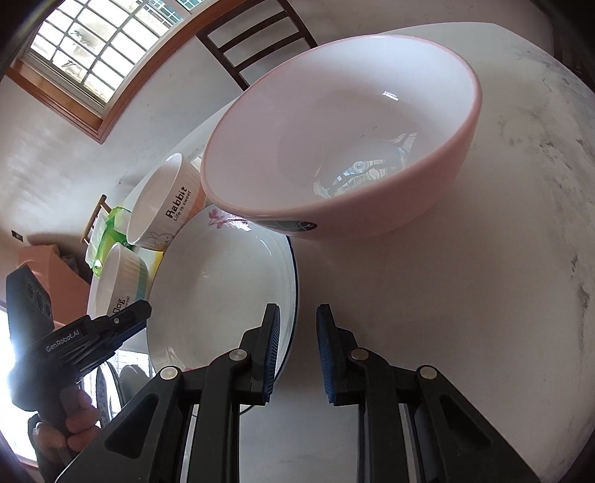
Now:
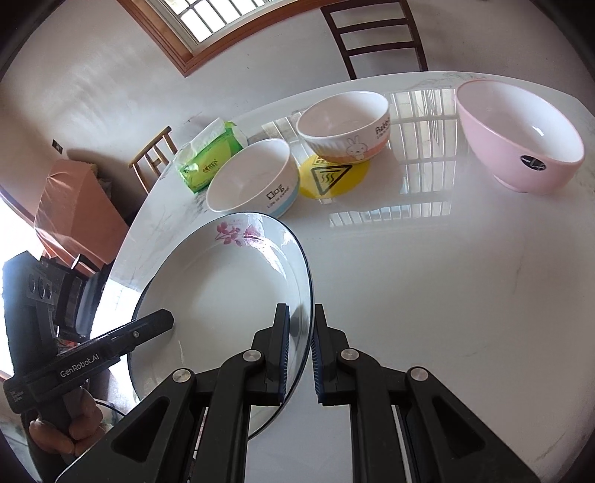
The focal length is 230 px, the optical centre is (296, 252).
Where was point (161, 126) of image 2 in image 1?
[97, 196]
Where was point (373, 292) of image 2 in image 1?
hidden
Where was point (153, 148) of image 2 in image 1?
[96, 218]
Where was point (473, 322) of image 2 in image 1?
[286, 430]
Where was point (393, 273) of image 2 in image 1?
hidden
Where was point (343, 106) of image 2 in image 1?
[168, 175]
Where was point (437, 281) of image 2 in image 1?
hidden
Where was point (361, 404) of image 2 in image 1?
on the gripper
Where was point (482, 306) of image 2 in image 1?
[295, 415]
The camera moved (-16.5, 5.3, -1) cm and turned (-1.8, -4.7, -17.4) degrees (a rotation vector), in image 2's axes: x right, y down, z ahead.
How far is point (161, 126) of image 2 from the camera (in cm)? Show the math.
Match in image 1: (97, 196)
Lens distortion: too large to triangulate
Depth ≈ 115.3 cm
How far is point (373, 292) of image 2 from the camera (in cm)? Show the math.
Match in image 1: hidden, so can't triangulate
Depth ≈ 18.0 cm
